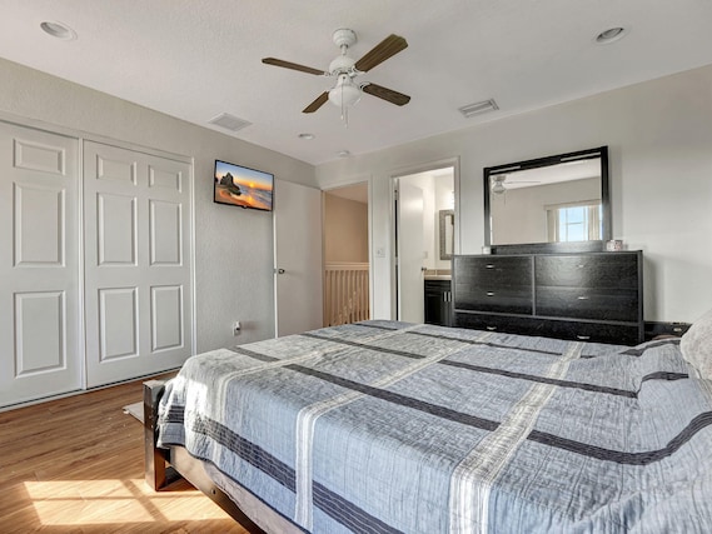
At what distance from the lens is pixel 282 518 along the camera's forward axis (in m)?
0.97

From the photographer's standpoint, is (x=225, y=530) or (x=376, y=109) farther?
(x=376, y=109)

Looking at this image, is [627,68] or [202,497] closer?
[202,497]

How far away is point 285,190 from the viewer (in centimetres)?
421

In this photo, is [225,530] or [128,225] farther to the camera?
[128,225]

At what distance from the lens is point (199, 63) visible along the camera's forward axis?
236cm

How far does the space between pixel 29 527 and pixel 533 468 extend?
181cm

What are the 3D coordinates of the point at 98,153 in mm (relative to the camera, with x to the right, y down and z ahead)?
(-2077, -915, 2737)

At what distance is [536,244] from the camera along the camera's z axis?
3194 mm

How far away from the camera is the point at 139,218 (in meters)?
2.99

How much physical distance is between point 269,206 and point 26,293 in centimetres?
229

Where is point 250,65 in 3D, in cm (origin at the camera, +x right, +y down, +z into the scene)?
(-73, -139, 240)

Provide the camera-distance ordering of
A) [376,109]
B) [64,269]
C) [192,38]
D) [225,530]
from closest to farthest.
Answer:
[225,530], [192,38], [64,269], [376,109]

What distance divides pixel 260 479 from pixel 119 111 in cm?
314

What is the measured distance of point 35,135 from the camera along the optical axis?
2.44 metres

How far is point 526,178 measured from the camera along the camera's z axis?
328 cm

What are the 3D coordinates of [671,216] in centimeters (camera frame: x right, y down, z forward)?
(231, -37, 270)

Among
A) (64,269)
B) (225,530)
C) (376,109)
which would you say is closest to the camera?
(225,530)

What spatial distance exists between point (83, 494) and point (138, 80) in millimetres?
2665

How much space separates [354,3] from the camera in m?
1.88

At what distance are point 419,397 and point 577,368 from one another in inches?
26.1

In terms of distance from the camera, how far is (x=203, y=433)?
1210mm

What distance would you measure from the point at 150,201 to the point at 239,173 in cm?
97
